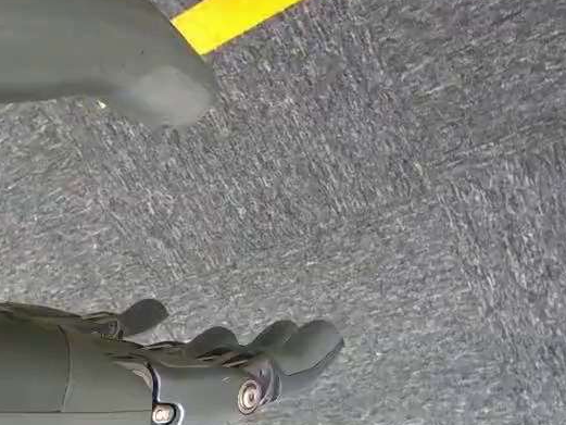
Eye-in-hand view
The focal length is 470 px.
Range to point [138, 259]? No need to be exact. 77 cm
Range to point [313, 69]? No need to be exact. 63 cm
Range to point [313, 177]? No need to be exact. 68 cm
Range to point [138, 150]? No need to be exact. 70 cm
